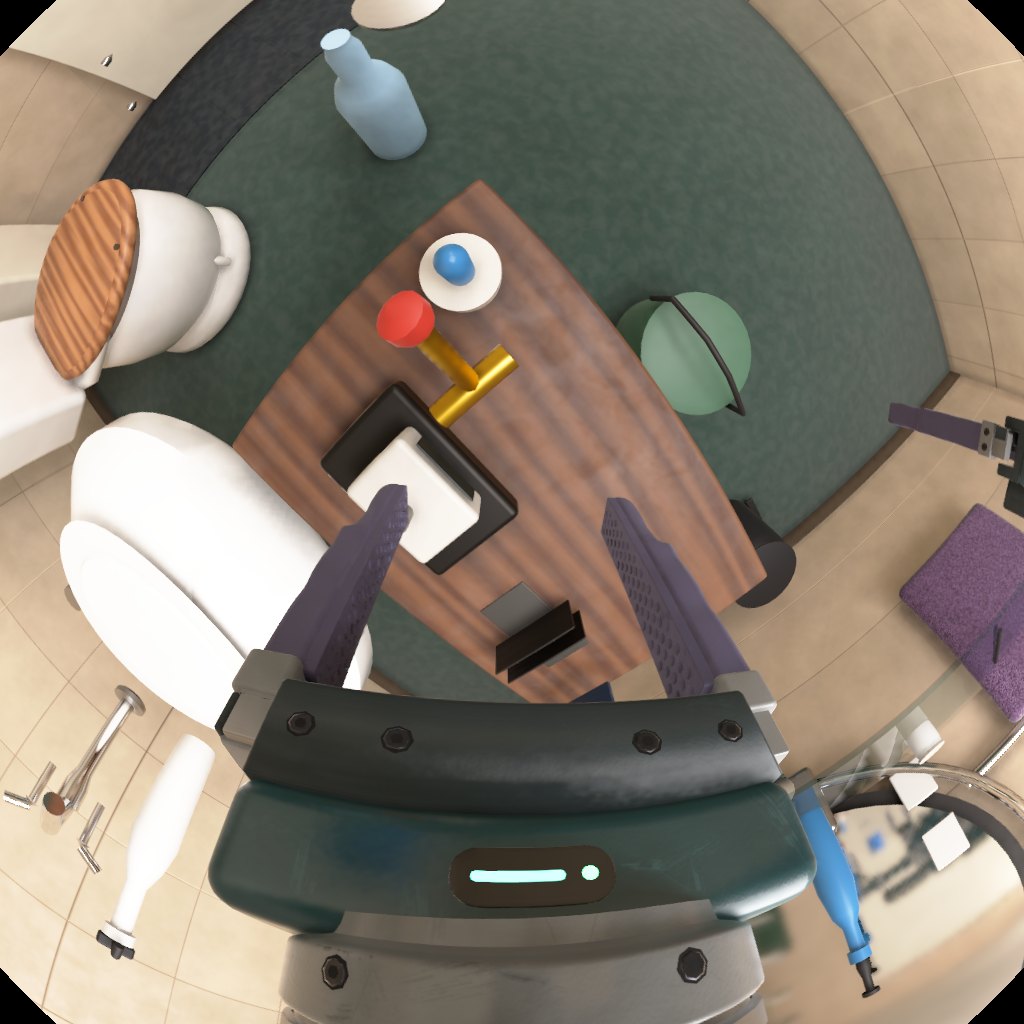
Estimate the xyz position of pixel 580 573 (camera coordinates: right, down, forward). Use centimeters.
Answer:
(8.2, 7.3, 48.4)

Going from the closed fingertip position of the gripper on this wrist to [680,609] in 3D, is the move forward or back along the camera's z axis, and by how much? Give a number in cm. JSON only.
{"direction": "back", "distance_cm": 6.8}

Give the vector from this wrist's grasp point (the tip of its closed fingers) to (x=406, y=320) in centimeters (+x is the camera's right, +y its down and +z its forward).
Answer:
(-5.0, -9.3, 1.6)

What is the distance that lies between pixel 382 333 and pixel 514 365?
0.111 meters

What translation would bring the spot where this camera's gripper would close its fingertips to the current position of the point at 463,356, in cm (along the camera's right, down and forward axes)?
(-4.4, -14.8, 20.6)

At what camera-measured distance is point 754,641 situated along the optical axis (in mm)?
1265

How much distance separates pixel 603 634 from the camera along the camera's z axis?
0.529m

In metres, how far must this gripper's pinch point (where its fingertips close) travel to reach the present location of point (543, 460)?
0.262

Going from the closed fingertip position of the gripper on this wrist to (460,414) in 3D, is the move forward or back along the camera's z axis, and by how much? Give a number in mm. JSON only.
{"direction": "forward", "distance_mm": 126}

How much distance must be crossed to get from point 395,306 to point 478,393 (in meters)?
0.110

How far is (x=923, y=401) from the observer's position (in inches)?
46.68

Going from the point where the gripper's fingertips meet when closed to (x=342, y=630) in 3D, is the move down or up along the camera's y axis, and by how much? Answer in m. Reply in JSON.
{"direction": "down", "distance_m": 0.030}

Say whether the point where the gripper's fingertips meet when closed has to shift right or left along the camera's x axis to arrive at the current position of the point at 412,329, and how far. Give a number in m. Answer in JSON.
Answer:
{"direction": "left", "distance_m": 0.047}

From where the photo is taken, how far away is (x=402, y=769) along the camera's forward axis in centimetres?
4.7

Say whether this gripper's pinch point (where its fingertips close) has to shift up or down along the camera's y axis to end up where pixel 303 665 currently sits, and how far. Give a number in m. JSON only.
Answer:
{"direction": "down", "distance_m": 0.033}

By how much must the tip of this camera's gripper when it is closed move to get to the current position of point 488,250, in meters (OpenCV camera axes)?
(-0.017, -0.217, 0.129)

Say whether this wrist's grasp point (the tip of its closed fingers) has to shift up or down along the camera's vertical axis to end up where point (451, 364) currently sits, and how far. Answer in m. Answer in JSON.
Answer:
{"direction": "up", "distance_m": 0.089}

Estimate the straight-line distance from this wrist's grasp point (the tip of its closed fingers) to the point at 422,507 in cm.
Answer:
19.6

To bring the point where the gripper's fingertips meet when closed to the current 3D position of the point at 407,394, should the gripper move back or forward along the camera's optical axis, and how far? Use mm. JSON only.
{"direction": "forward", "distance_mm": 192}
